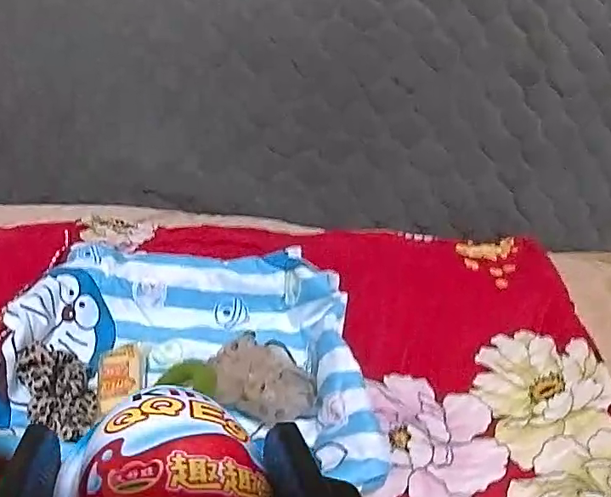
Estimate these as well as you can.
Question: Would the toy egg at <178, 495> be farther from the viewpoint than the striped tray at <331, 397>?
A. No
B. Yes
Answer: A

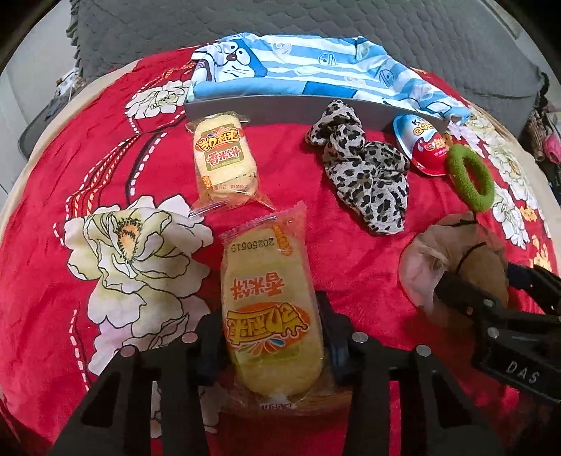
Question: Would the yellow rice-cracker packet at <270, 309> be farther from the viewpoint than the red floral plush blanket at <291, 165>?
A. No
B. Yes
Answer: A

